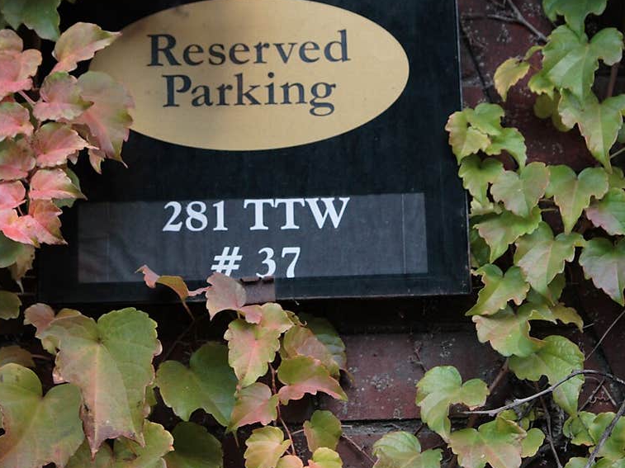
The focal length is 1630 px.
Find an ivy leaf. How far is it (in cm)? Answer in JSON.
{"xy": [104, 367], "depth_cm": 107.7}
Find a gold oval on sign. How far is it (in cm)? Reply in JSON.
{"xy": [256, 73], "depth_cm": 121.2}
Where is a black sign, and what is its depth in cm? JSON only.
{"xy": [275, 141], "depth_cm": 120.1}
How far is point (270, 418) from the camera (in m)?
1.141
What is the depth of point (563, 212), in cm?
117.8
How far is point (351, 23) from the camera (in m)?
1.216
